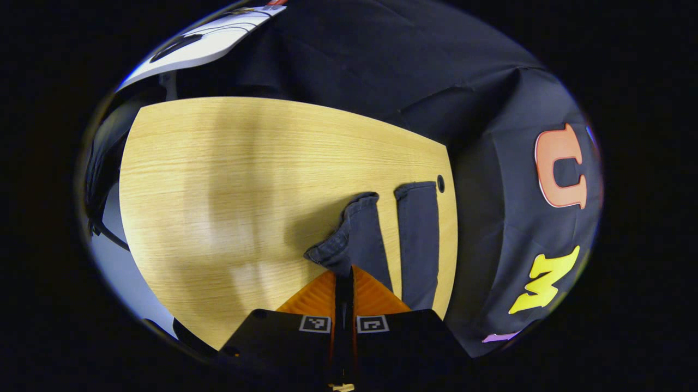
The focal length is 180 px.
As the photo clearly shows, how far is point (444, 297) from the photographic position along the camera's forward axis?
476 millimetres

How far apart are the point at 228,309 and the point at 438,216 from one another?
441 mm

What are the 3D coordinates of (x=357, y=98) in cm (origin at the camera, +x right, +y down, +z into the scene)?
(3.6, -44.8, 56.9)

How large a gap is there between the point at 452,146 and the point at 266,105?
0.592 m

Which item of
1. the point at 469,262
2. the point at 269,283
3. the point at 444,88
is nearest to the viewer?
the point at 269,283

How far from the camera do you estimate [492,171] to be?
403 millimetres

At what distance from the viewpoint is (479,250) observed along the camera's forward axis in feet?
1.506

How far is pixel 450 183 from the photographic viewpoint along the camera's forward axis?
49.3 centimetres

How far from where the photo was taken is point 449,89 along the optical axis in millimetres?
420

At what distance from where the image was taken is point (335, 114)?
0.216m

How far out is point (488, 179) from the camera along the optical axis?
1.371ft

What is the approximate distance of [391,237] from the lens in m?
0.266

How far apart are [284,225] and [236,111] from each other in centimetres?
14.8

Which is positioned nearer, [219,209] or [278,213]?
[219,209]

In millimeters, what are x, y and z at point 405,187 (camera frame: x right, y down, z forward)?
(98, -25, 289)

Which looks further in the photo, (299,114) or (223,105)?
(299,114)

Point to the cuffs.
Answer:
[404,191]

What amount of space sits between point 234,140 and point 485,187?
2.038ft
